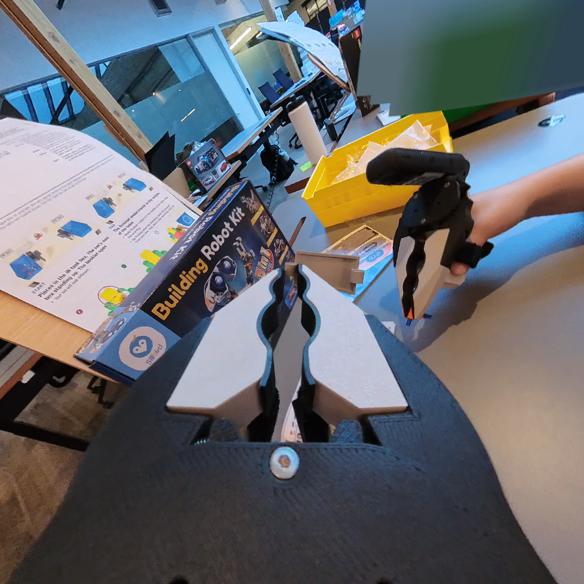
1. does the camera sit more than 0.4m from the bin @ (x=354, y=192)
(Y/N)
Y
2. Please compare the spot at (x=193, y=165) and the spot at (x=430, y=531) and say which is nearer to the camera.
spot at (x=430, y=531)
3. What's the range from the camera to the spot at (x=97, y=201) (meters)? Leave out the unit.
0.378
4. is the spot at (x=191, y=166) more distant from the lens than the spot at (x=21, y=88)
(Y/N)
N
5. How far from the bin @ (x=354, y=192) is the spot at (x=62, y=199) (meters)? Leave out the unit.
0.498
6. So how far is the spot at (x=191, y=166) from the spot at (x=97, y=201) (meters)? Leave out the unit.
1.790
